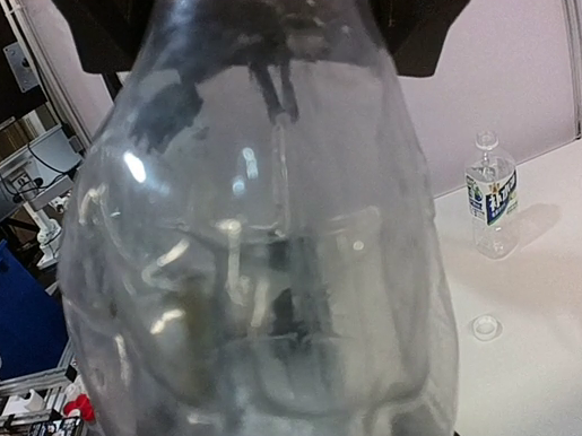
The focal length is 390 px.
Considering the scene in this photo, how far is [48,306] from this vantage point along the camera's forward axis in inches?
42.30

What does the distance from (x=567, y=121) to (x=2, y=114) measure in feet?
4.120

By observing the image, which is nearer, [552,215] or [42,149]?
[552,215]

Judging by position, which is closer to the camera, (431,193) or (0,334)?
(431,193)

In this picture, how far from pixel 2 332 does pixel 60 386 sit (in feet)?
1.442

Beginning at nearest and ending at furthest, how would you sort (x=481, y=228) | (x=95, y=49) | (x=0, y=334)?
(x=95, y=49) → (x=481, y=228) → (x=0, y=334)

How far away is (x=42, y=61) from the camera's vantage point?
56.6 cm

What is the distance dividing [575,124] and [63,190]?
1.201 m

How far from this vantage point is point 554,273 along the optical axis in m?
0.456

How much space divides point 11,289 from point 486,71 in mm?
1370

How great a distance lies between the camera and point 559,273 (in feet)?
1.477

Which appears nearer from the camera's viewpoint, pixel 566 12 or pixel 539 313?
pixel 539 313

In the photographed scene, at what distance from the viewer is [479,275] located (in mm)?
521

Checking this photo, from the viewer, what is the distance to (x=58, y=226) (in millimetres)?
1200

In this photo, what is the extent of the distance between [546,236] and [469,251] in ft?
0.430

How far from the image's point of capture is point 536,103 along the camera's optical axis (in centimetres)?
69.4

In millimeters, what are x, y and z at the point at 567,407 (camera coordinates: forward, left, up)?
(307, -299, -205)

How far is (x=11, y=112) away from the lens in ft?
2.140

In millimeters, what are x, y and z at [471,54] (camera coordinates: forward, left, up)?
(635, -345, 311)

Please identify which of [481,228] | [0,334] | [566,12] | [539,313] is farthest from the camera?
[0,334]

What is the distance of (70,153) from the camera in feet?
2.416

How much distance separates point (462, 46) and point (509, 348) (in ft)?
1.746

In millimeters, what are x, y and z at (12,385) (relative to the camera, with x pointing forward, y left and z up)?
(681, 651, -394)
